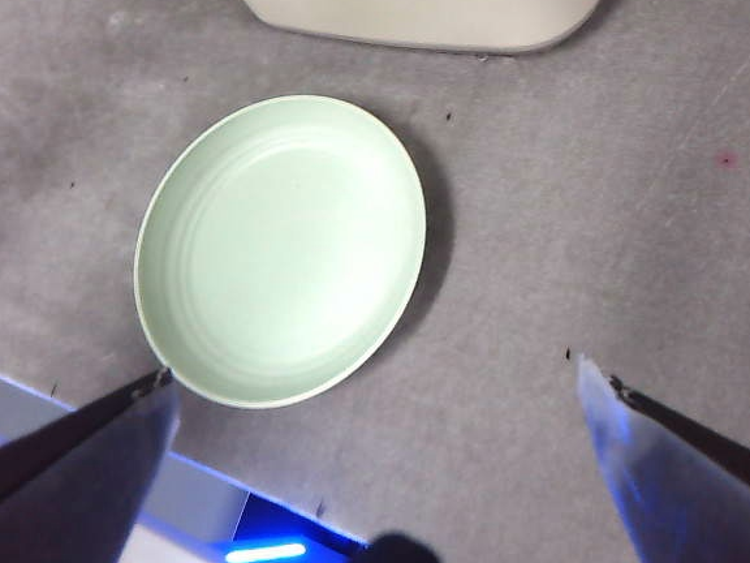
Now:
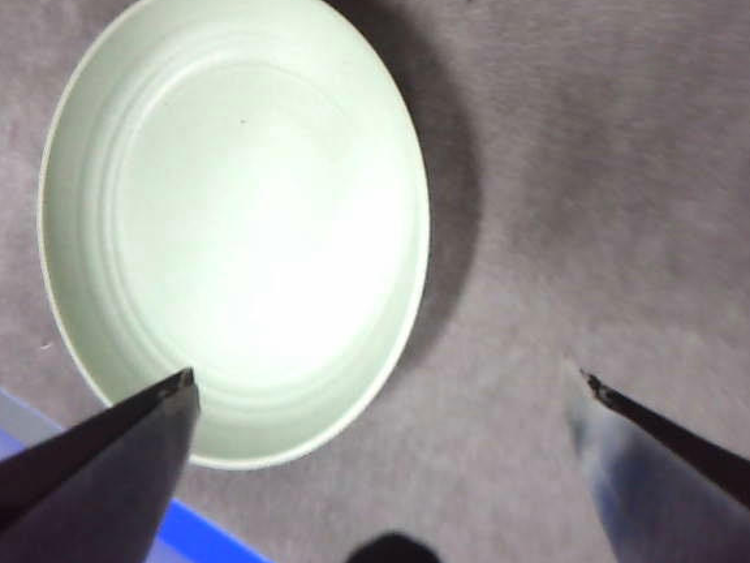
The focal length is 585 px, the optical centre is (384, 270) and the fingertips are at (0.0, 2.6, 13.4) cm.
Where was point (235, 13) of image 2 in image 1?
[302, 120]
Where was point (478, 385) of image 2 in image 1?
[453, 342]
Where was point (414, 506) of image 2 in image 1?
[407, 434]
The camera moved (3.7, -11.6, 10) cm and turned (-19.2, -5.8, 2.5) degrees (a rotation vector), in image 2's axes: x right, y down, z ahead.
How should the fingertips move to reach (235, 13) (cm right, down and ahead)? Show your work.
Same point in image 1: (302, 120)
Lens distortion: small
Without the rotation = (302, 120) rotated by (19.2, 5.8, -2.5) degrees = (342, -112)
Parallax in y = -112 - 13 = -125 px
Pixels from centre = -112 - 270 = -382 px
Depth = (focal length × move down - pixels from centre × move ahead) / parallax = (585 × (-11.6) - (-382) × 10) / (-125) = (-6786 - (-3820)) / (-125) = -2966 / (-125) = 23.7 cm
Right of the camera = (x - centre x) × depth / focal length = (235 - 384) × 23.7 / 585 = -6.0 cm
Down from the camera = (y - centre y) × depth / focal length = (13 - 270) × 23.7 / 585 = -10.4 cm
From the fingertips = (right, down, depth) - fingertips = (-6.0, -10.4, 23.7) - (0.0, 2.6, 13.4) = (-6.0, -13.0, 10.3) cm
Would the fingertips close on that exact spot? no
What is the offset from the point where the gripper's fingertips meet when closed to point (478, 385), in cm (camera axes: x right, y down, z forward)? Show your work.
Same point in image 1: (453, 342)
Lens distortion: small
Without the rotation = (453, 342) rotated by (19.2, 5.8, -2.5) degrees = (515, 139)
Parallax in y = 139 - 385 = -246 px
Pixels from centre = 139 - 270 = -131 px
Depth = (focal length × move down - pixels from centre × move ahead) / parallax = (585 × (-11.6) - (-131) × 10) / (-246) = (-6786 - (-1310)) / (-246) = -5476 / (-246) = 22.3 cm
Right of the camera = (x - centre x) × depth / focal length = (478 - 384) × 22.3 / 585 = 3.6 cm
Down from the camera = (y - centre y) × depth / focal length = (385 - 270) × 22.3 / 585 = 4.4 cm
From the fingertips = (right, down, depth) - fingertips = (3.6, 4.4, 22.3) - (0.0, 2.6, 13.4) = (3.6, 1.8, 8.9) cm
Would the fingertips close on that exact spot? no
